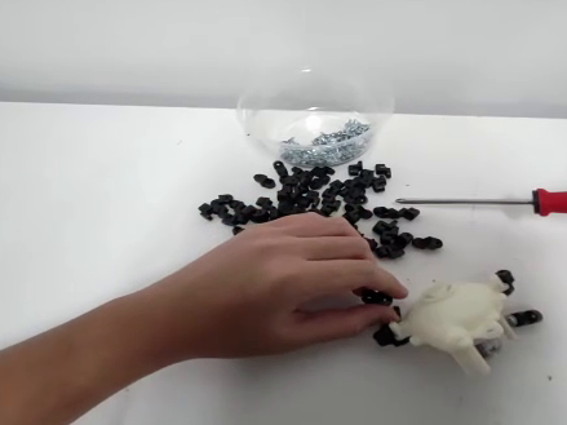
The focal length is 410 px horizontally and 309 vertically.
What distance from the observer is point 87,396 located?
0.260 meters

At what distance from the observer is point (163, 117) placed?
435 millimetres

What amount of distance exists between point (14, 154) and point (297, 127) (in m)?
0.291

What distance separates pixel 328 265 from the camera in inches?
9.25

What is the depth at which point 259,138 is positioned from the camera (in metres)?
0.394

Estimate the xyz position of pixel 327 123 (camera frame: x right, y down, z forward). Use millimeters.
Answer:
(45, -119, 393)

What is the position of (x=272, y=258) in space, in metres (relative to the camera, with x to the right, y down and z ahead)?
(-0.004, 0.031, 0.238)

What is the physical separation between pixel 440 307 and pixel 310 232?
95 mm

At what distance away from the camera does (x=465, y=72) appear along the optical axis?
1.206ft

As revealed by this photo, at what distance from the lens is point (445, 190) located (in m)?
0.332

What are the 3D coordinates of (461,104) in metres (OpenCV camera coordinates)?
(0.190, -0.150, 0.390)

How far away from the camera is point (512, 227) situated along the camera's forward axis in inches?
12.16

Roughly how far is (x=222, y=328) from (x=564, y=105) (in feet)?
1.370

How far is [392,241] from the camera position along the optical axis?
0.315 m

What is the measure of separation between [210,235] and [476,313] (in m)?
0.208

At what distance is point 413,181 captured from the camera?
1.127 feet
